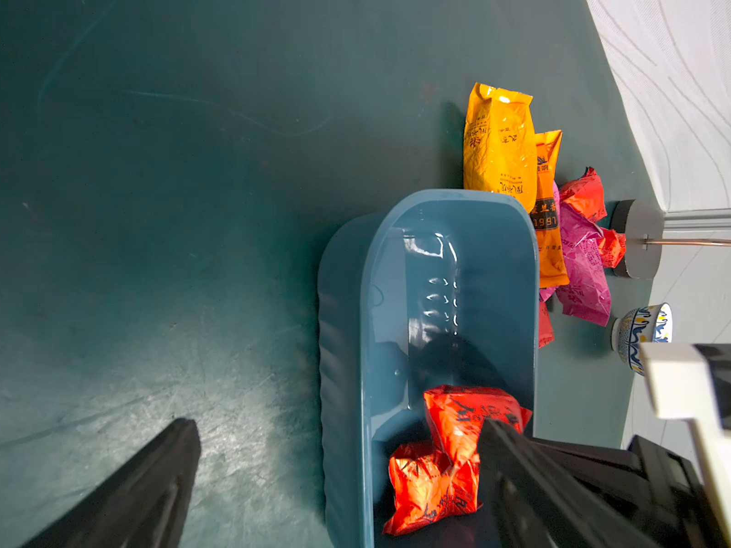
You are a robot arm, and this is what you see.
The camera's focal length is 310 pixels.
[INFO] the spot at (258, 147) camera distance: 16.5cm
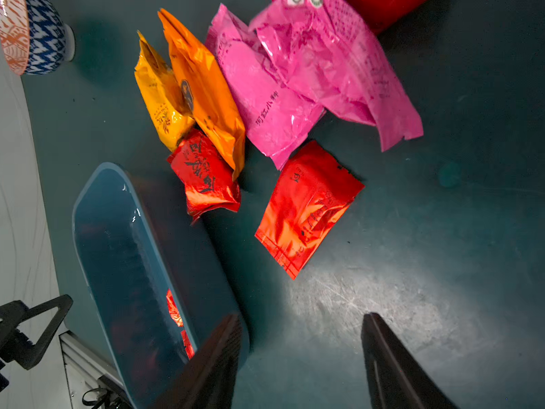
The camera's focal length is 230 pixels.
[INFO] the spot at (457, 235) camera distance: 13.9cm
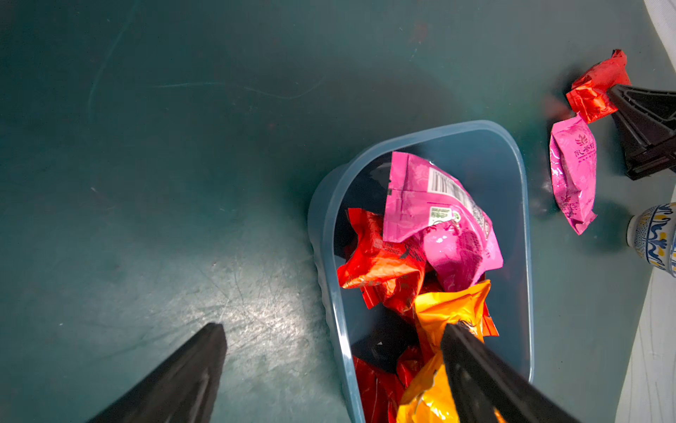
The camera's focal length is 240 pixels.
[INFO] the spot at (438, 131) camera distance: 13.6cm
